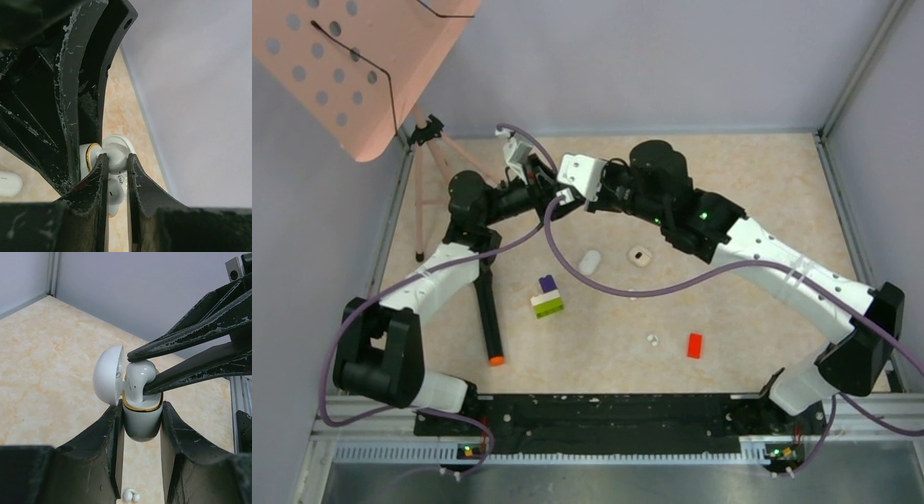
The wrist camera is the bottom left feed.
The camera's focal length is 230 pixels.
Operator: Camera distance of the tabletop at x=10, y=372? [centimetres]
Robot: About 52.0 centimetres.
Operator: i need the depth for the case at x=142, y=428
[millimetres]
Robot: About 121 millimetres.
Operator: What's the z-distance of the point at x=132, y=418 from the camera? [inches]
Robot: About 4.7 inches.
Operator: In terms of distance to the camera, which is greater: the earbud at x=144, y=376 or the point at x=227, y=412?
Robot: The point at x=227, y=412.
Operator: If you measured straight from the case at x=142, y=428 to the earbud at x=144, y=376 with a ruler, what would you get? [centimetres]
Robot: About 2.8 centimetres.
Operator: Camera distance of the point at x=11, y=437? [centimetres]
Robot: About 41.7 centimetres.
